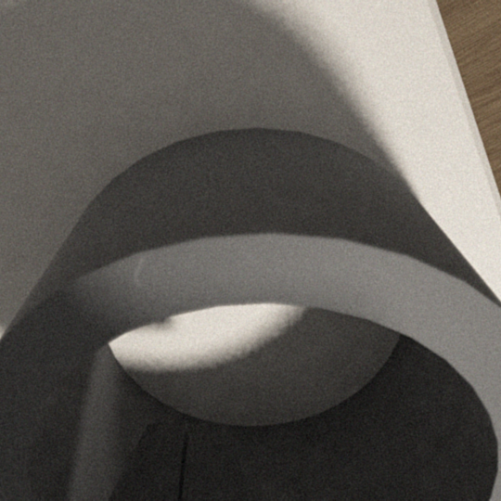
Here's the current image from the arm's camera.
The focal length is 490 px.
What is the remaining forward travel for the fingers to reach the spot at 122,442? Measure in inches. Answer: 0.3 inches
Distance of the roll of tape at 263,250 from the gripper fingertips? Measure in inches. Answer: 2.5 inches
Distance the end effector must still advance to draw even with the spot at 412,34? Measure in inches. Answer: 1.1 inches
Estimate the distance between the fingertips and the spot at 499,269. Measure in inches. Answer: 3.2 inches
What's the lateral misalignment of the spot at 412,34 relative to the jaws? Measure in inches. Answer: right 1.7 inches
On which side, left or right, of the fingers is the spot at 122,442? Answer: left
